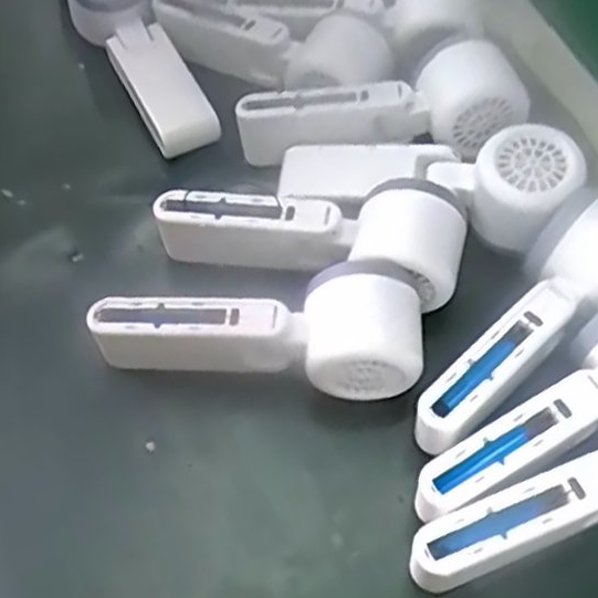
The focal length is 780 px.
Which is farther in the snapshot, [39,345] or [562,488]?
[39,345]

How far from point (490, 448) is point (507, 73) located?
8.63 inches

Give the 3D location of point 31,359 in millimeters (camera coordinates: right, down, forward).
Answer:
(-145, 33, 418)

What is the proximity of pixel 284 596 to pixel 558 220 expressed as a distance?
0.232 m

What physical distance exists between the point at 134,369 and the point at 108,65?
9.32 inches

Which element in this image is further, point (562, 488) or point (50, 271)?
point (50, 271)

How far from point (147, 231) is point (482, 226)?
19.3 centimetres

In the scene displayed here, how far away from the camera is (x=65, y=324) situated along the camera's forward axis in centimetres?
42.7

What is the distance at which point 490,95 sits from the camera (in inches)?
17.73

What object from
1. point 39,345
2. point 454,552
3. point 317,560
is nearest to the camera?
point 454,552

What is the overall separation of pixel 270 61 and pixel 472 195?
15.2 centimetres

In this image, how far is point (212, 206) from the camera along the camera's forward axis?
1.412 ft

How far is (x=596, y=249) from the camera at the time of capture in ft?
1.320

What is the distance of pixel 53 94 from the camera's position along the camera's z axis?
531 millimetres

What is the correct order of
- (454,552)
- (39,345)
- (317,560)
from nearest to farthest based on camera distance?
(454,552) → (317,560) → (39,345)

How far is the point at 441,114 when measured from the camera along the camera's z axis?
45.5 cm

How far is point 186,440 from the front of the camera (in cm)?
40.2

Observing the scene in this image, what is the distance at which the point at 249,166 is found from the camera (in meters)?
0.493

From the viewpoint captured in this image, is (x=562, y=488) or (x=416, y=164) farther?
(x=416, y=164)

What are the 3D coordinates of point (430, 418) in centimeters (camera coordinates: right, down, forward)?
(6.2, 5.6, 36.9)

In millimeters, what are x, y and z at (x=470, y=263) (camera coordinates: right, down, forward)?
(95, -19, 440)

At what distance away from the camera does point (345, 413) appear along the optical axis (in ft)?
1.324

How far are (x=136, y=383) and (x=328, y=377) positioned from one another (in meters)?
0.106
